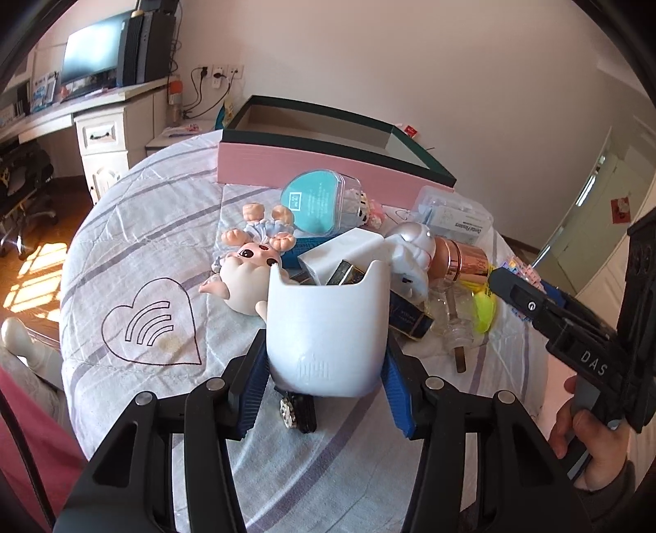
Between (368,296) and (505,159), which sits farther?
(505,159)

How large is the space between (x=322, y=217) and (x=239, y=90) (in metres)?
1.35

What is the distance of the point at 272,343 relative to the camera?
94 millimetres

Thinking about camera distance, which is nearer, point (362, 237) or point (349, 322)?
point (349, 322)

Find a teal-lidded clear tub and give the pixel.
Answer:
(315, 201)

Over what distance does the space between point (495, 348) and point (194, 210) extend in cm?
29.0

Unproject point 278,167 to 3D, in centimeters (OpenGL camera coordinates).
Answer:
(-4.5, 10.5, -24.0)

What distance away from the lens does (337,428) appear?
11.0 centimetres

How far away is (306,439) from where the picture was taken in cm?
10.3

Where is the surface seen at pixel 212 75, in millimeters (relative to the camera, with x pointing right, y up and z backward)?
(-584, 1031, -946)

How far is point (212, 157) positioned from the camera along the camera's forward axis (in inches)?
10.73

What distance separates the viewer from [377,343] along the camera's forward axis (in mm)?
86

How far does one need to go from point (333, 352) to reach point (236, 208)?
17.4 cm

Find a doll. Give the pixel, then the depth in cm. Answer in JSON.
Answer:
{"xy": [246, 262], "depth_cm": 13.4}

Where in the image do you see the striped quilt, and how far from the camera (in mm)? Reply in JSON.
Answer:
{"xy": [143, 246], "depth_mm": 155}

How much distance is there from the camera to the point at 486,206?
1830mm

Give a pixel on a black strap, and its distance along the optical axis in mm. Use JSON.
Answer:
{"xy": [297, 410], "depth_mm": 106}

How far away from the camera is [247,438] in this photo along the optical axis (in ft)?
0.32

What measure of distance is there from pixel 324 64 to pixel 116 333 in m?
1.45

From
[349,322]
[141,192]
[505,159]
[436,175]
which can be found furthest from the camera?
[505,159]

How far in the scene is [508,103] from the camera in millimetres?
1134
